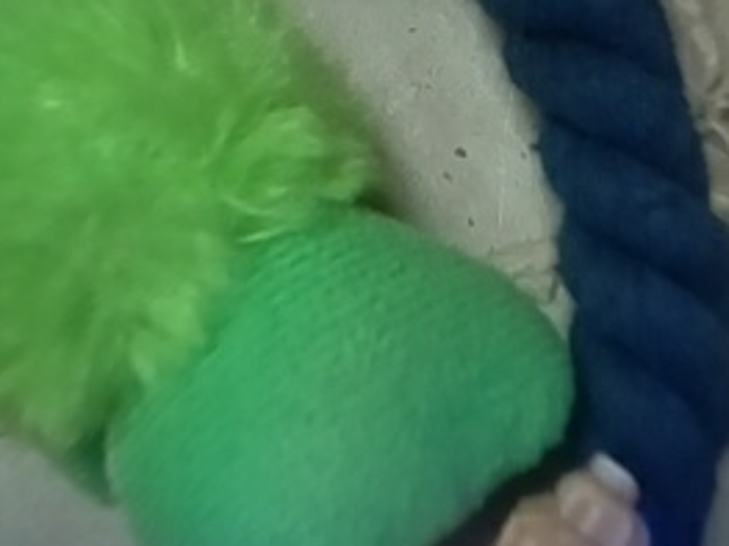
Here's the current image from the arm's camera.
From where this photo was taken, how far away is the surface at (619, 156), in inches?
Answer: 3.4
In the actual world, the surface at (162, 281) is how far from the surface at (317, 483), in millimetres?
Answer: 19
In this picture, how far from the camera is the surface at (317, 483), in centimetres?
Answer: 6.7
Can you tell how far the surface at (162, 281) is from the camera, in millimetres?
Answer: 69
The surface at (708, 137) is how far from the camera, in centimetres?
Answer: 9.0
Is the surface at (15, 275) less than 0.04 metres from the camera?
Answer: no
